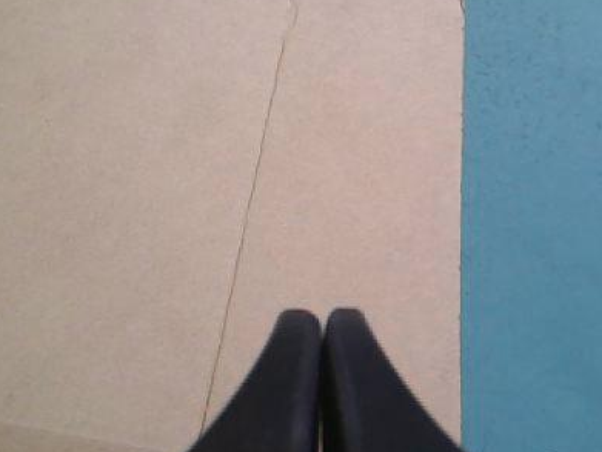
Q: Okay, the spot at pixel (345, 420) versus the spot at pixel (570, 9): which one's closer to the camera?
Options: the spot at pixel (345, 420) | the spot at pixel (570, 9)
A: the spot at pixel (345, 420)
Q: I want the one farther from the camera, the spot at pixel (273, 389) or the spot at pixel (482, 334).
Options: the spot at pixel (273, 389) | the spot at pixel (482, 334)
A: the spot at pixel (482, 334)
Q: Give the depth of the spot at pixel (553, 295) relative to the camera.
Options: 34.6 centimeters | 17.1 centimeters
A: 34.6 centimeters
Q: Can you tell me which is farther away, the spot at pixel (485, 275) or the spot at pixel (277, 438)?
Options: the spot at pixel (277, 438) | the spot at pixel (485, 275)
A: the spot at pixel (485, 275)
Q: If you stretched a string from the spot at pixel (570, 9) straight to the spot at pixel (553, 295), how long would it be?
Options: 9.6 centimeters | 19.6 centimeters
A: 19.6 centimeters
